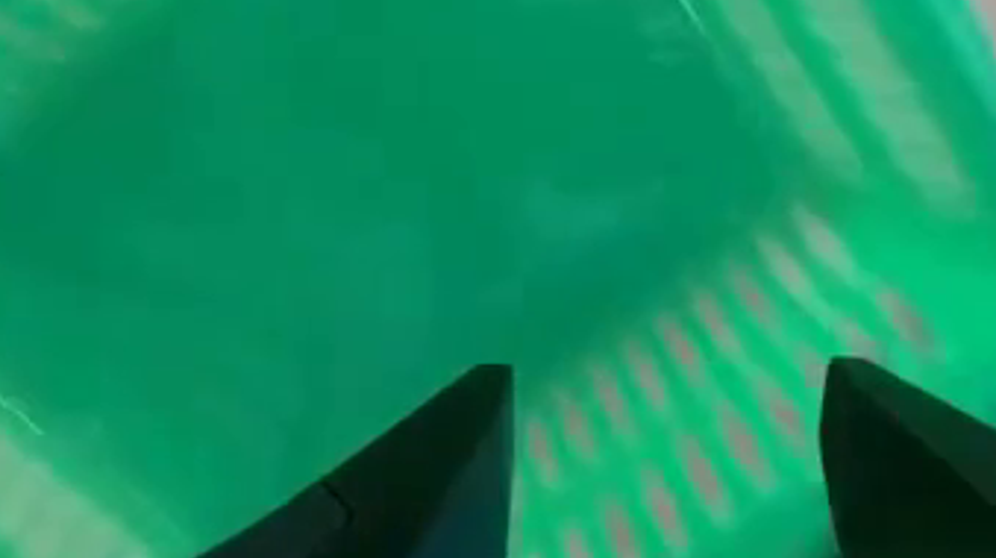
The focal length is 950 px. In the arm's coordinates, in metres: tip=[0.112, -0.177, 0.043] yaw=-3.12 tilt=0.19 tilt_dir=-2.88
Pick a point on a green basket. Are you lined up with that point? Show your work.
Green basket: pixel (368, 148)
Spot straight below the gripper: (589, 244)
Error right in the picture ≈ -0.036 m
Error up in the picture ≈ 0.018 m
Picture right, in the arm's axes = (cos(yaw), sin(yaw)) = (cos(-3.12), sin(-3.12)) = (-1.000, -0.022)
Picture up, in the arm's axes = (-sin(yaw), cos(yaw)) = (0.022, -1.000)
Move = error right × picture right + error up × picture up = -0.036 × (-1.000, -0.022) + 0.018 × (0.022, -1.000) = (0.036, -0.017) m
New position = tip + move = (0.112, -0.177) + (0.036, -0.017) = (0.148, -0.194) m
Distance to move = √(0.036² + (-0.017)²) = 0.040 m
Lined up (within 0.02 m)? 0.040 ≥ 0.02, so no
